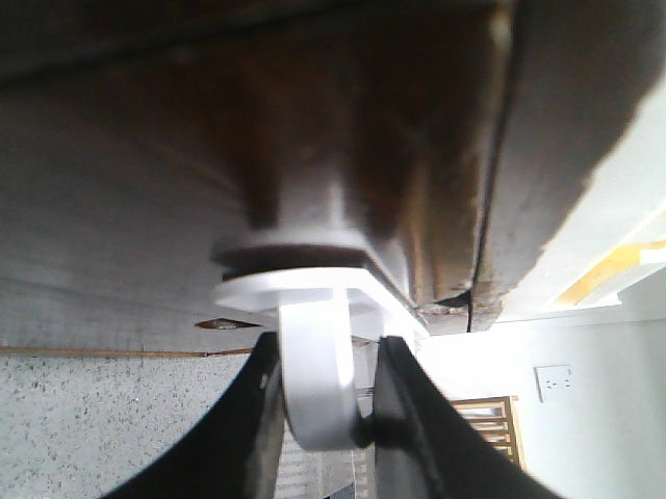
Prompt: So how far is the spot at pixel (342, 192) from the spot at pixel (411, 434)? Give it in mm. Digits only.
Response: 46

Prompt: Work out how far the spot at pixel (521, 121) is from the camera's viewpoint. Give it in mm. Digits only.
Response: 54

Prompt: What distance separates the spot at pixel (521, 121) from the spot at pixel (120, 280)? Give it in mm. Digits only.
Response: 80

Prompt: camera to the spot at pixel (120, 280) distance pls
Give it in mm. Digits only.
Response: 101

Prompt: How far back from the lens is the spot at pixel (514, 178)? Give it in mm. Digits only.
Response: 69

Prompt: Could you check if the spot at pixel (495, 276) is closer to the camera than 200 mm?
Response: Yes

